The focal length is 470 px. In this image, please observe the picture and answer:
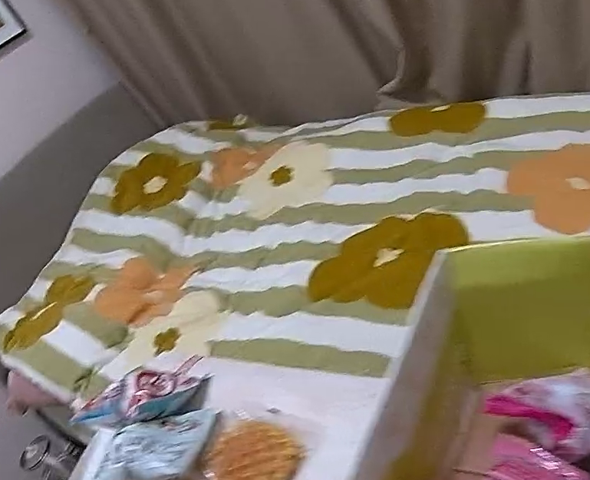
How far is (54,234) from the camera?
1401 millimetres

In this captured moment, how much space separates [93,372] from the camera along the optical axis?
91.1 cm

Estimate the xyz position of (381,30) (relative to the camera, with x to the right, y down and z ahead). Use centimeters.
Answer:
(23.5, -58.1, 118.3)

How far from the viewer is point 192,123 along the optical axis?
5.584 ft

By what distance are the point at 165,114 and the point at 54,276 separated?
0.838 meters

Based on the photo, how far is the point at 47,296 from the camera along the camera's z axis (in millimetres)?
1191

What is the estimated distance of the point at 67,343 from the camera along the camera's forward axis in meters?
0.944

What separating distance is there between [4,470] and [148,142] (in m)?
1.252

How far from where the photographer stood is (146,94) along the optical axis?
5.734 ft

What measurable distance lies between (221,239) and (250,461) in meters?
0.825

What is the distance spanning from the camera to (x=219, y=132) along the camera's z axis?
161.9cm

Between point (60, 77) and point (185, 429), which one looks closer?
point (185, 429)

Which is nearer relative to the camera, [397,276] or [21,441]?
[397,276]

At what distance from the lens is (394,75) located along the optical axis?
54.94 inches

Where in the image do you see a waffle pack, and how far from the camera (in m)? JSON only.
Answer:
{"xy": [255, 462], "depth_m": 0.369}

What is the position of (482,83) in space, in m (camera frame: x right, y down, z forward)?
(0.545, -0.485, 1.264)

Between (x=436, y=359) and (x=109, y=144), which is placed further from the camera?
(x=109, y=144)

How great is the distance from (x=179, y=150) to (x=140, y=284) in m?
0.604
